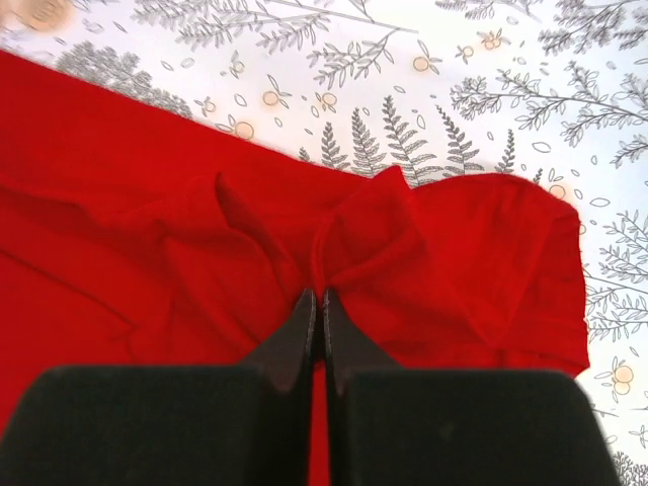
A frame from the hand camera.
Please compute the straight-line distance between pixel <247, 154> and pixel <182, 341>.
A: 109 mm
B: 53 mm
A: 109 mm
what is distance between pixel <501, 32> and pixel <349, 206>
A: 103 mm
B: 158 mm
C: 243 mm
D: 375 mm
B: 158 mm
Which object has the greater depth, pixel <75, 38> or pixel <349, 206>?
A: pixel <75, 38>
B: pixel <349, 206>
A: pixel <75, 38>
How far away does pixel <247, 154> sit from the point where this was shot?
A: 659 mm
B: 222 mm
C: 1137 mm
D: 382 mm
B: 222 mm
What is the distance between pixel <268, 27> and pixel <352, 33>, measured point to point?
A: 49 mm
B: 31 mm
C: 77 mm
D: 19 mm
A: 49 mm
